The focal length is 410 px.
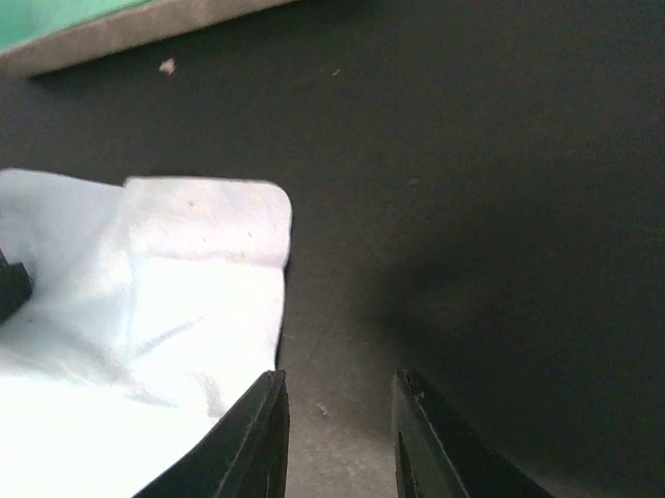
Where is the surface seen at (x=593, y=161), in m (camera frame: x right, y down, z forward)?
(0.074, -0.025, 0.113)

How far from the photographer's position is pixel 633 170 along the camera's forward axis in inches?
4.32

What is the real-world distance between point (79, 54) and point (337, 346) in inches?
5.88

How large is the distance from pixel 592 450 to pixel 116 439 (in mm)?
157

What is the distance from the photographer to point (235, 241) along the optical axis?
0.142 metres

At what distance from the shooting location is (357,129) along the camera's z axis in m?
0.132

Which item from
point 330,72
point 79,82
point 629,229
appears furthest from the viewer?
point 79,82

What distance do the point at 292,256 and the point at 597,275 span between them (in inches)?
3.54

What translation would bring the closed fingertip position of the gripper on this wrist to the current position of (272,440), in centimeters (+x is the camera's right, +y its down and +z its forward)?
(-1.4, 0.6, -1.2)

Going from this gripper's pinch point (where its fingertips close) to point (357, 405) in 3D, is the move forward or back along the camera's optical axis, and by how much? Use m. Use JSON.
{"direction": "forward", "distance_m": 0.031}

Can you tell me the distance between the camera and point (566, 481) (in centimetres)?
11.0

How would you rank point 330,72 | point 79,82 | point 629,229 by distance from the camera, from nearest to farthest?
point 629,229
point 330,72
point 79,82

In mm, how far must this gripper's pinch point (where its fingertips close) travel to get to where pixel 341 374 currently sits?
34

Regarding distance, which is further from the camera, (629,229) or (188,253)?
(188,253)

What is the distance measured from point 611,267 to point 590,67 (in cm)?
5.7

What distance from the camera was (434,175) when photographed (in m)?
0.125

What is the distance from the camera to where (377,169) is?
0.425 feet

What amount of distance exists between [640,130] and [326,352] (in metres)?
0.110

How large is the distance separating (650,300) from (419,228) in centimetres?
6.4

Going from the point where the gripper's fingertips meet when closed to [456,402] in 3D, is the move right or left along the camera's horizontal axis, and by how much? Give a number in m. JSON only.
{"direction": "right", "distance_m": 0.035}

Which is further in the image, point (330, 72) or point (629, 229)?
point (330, 72)

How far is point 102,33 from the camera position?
0.485ft

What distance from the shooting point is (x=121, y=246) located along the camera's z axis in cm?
15.6

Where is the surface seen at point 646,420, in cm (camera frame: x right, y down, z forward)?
(8.4, 4.5, 10.6)

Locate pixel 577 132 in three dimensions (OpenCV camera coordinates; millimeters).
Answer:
(71, -34, 114)

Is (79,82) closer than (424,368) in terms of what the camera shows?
No

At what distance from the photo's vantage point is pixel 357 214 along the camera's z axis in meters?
0.131
